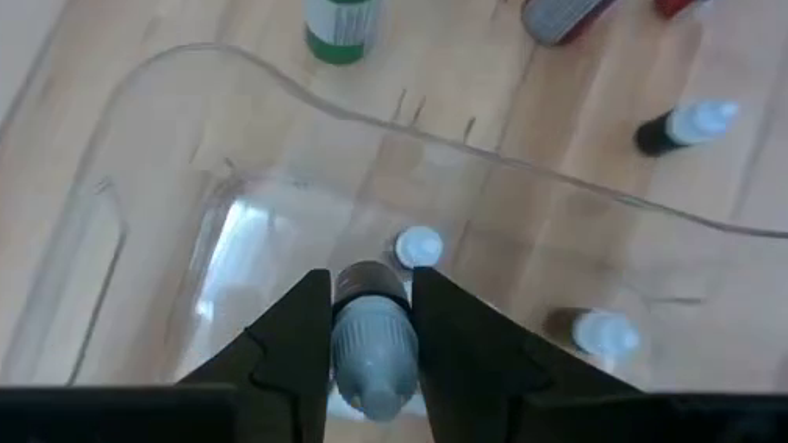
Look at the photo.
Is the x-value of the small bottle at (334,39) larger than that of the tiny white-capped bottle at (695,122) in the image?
no
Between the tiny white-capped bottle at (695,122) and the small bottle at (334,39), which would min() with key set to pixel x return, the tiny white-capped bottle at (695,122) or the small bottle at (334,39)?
the small bottle
